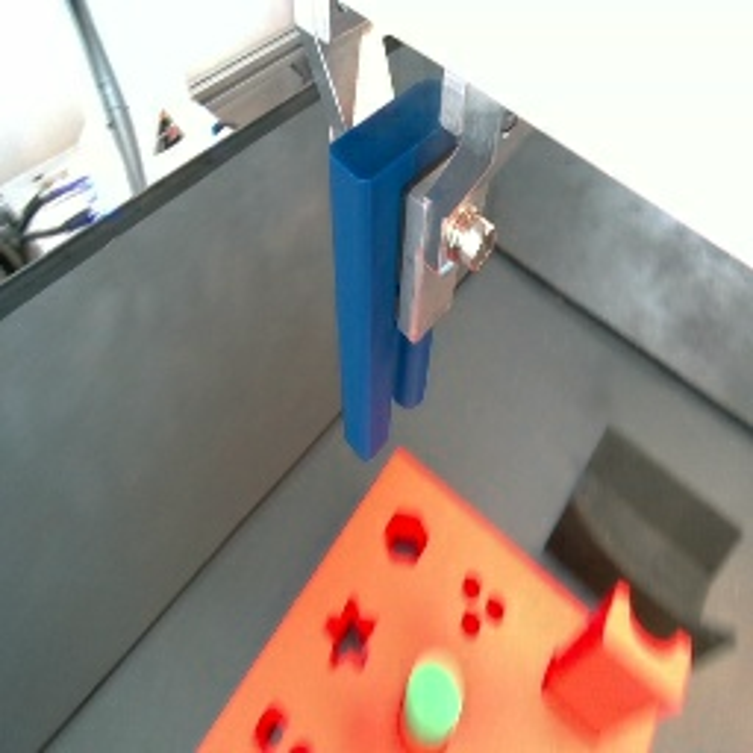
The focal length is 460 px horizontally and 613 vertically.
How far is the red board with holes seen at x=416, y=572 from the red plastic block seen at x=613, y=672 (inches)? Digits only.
5.6
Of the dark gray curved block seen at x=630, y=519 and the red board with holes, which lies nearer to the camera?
red board with holes
